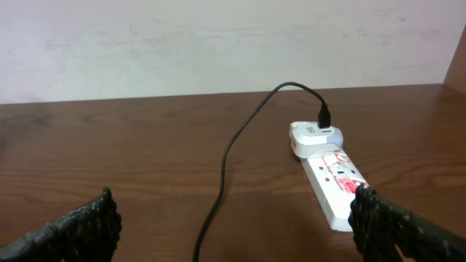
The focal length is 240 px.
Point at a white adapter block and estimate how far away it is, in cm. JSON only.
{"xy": [336, 177], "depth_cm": 29.7}
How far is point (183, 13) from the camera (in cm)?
51.6
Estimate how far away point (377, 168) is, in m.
0.345
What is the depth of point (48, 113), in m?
0.569
